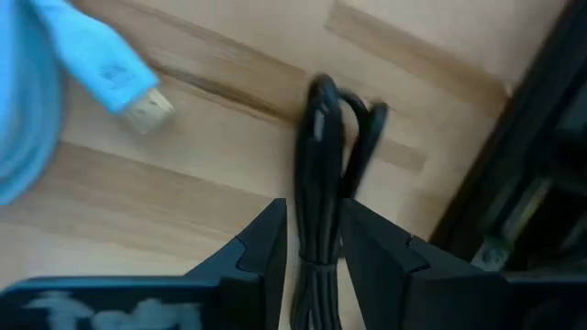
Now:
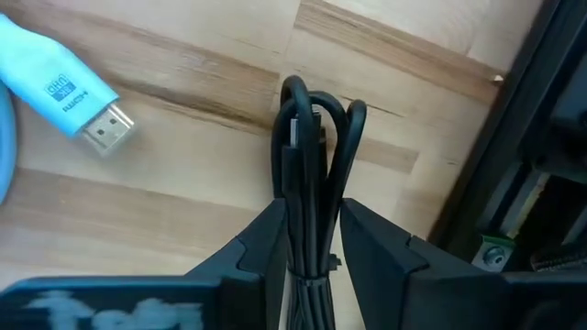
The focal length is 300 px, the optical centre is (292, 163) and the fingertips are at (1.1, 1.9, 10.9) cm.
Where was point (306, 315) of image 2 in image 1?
[314, 299]
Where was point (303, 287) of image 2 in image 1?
[312, 272]
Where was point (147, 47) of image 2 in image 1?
[187, 37]
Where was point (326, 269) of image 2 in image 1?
[335, 258]
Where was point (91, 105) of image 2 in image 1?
[135, 87]
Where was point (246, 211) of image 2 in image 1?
[263, 198]
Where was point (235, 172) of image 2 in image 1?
[256, 160]
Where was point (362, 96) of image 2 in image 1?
[383, 98]
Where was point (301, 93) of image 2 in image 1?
[331, 92]
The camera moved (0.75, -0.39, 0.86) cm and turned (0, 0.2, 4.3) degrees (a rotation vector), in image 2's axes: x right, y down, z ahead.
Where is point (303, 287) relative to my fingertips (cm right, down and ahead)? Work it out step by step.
In image 1: (312, 272)
Lens distortion: small
With the camera's turn undone = (312, 272) rotated by (0, -0.2, -4.3) degrees = (319, 270)
Disparity in y = 270 - 287 = -17 px
Pixels from centre = 270 - 163 = 107 px
Depth = (focal length * move down - pixels from centre * move ahead) / disparity = (300 * (-0.39) - 107 * 0.86) / (-17) = (-117 - 92.02) / (-17) = -209.02 / (-17) = 12.3 cm
Right of the camera = (x - centre x) * depth / focal length = (303 - 292) * 12.3 / 300 = 0.5 cm
Down from the camera = (y - centre y) * depth / focal length = (287 - 163) * 12.3 / 300 = 5.1 cm
Offset = (right, down, depth) - fingertips = (0.5, 5.1, 12.3) - (1.1, 1.9, 10.9) = (-0.6, 3.2, 1.4) cm
Would the fingertips close on that exact spot? no
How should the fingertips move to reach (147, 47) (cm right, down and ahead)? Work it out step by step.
In image 1: (187, 37)
Lens distortion: small
With the camera's turn undone = (187, 37) rotated by (0, -0.2, -4.3) degrees = (177, 45)
Disparity in x = 177 - 147 = 30 px
Pixels from centre = 177 - 292 = -115 px
Depth = (focal length * move right - pixels from centre * move ahead) / disparity = (300 * 0.75 - (-115) * 0.86) / 30 = (225 - (-98.9)) / 30 = 323.9 / 30 = 10.8 cm
Right of the camera = (x - centre x) * depth / focal length = (147 - 292) * 10.8 / 300 = -5.2 cm
Down from the camera = (y - centre y) * depth / focal length = (47 - 163) * 10.8 / 300 = -4.2 cm
Offset = (right, down, depth) - fingertips = (-5.2, -4.2, 10.8) - (1.1, 1.9, 10.9) = (-6.3, -6.1, -0.1) cm
Would the fingertips close on that exact spot? no
